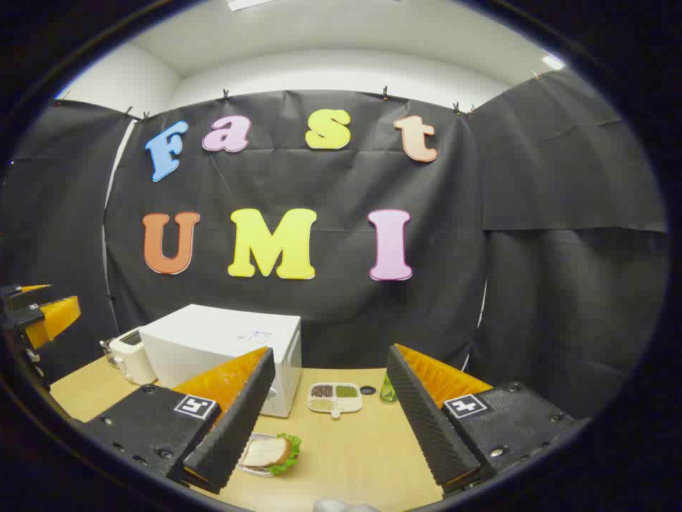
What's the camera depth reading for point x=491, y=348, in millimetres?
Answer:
729
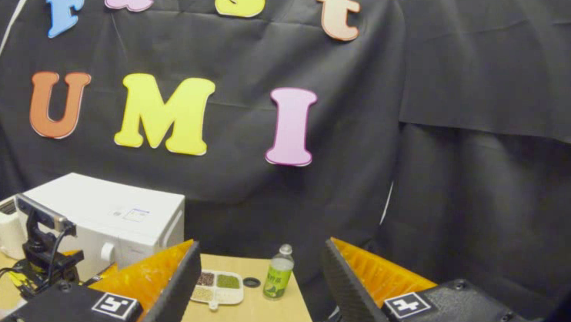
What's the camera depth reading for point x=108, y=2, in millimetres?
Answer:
592
